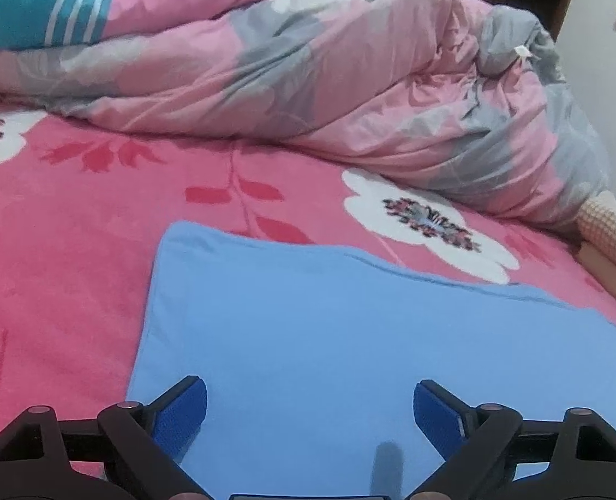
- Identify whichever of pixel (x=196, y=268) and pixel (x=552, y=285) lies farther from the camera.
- Pixel (x=552, y=285).
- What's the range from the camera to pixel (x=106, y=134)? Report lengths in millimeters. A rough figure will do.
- 429 mm.
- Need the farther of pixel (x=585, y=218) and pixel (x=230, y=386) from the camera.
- Pixel (x=585, y=218).
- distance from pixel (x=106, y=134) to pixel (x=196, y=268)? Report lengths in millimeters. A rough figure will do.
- 298 mm.
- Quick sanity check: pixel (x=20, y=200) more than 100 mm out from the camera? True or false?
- True.
